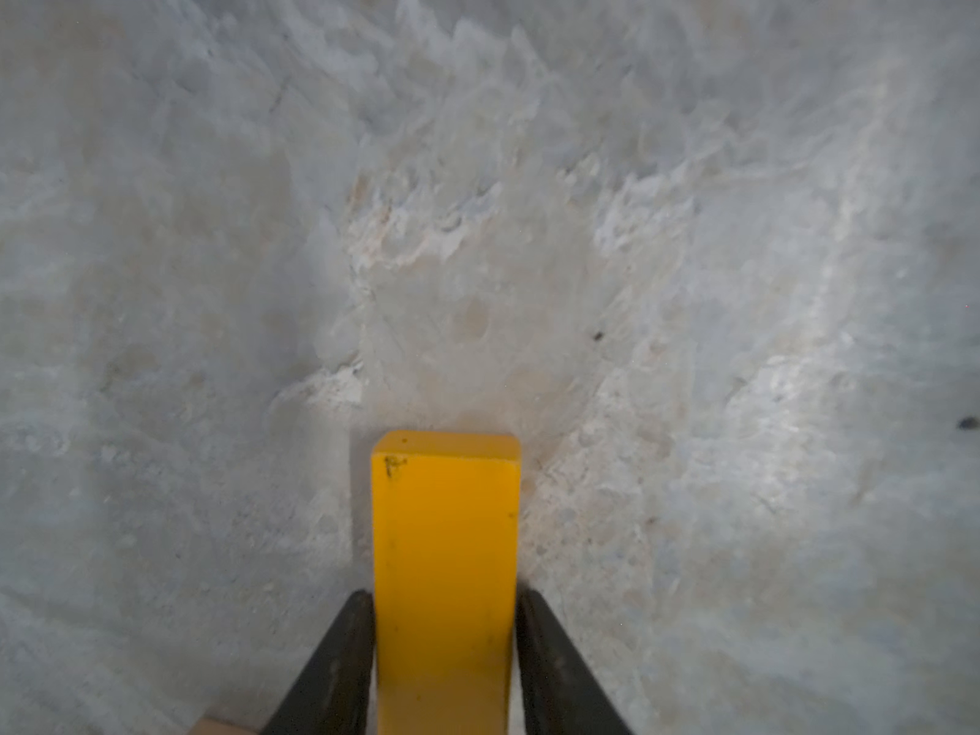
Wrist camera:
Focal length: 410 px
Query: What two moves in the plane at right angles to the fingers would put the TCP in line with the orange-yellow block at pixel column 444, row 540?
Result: Jog 0.001 m left and 0.025 m up.
